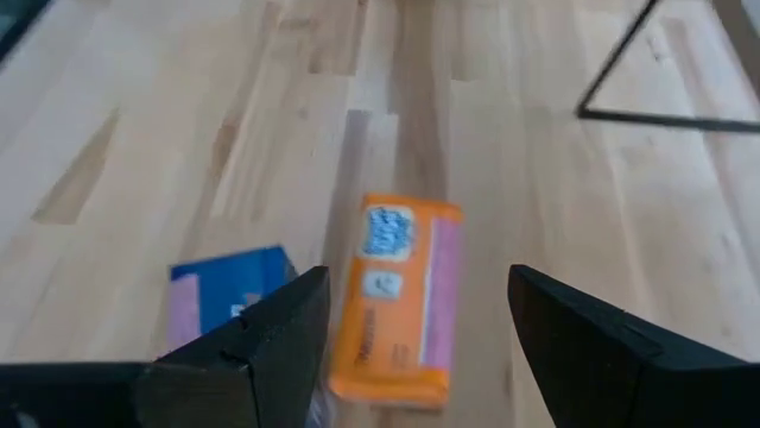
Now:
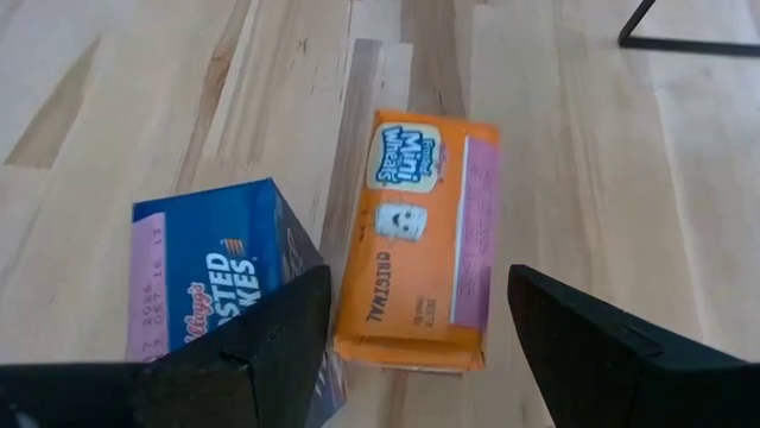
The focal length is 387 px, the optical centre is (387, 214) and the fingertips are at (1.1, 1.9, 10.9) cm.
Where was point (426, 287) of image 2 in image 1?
[401, 337]
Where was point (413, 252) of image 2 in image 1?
[391, 310]
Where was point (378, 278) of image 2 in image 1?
[364, 331]
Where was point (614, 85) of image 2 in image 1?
[574, 152]
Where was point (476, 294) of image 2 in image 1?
[440, 342]
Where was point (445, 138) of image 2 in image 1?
[417, 217]
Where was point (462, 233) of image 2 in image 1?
[430, 294]
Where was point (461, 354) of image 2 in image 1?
[429, 389]
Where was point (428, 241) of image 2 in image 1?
[402, 301]
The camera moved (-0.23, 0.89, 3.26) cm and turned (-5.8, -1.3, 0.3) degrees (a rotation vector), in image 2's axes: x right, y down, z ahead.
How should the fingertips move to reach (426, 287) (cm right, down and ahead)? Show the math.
Match in image 1: (401, 337)
Lens distortion: small
With the camera's turn undone = (401, 337) rotated by (5.8, 1.3, -0.3) degrees = (410, 295)
Disparity in x = 410 − 426 = -16 px
Pixels from centre = 410 − 387 = 23 px
Depth = (focal length × move right − pixels from centre × move ahead) / disparity = (387 × (-0.23) − 23 × 3.26) / (-16) = (-89.01 − 74.98) / (-16) = -163.99 / (-16) = 10.2 cm
Right of the camera = (x − centre x) × depth / focal length = (426 − 387) × 10.2 / 387 = 1.0 cm
Down from the camera = (y − centre y) × depth / focal length = (287 − 214) × 10.2 / 387 = 1.9 cm
From the fingertips = (right, down, depth) − fingertips = (1.0, 1.9, 10.2) − (1.1, 1.9, 10.9) = (-0.1, 0.0, -0.7) cm
Between the fingers? yes
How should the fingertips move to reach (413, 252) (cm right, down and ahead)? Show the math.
Match in image 1: (391, 310)
Lens distortion: small
With the camera's turn undone = (391, 310) rotated by (5.8, 1.3, -0.3) degrees = (400, 269)
Disparity in y = 269 − 252 = 17 px
Pixels from centre = 269 − 214 = 55 px
Depth = (focal length × move down − pixels from centre × move ahead) / disparity = (387 × 0.89 − 55 × 3.26) / 17 = (344.43 − 179.3) / 17 = 165.13 / 17 = 9.7 cm
Right of the camera = (x − centre x) × depth / focal length = (413 − 387) × 9.7 / 387 = 0.7 cm
Down from the camera = (y − centre y) × depth / focal length = (252 − 214) × 9.7 / 387 = 1.0 cm
From the fingertips = (right, down, depth) − fingertips = (0.7, 1.0, 9.7) − (1.1, 1.9, 10.9) = (-0.4, -0.9, -1.2) cm
Between the fingers? maybe
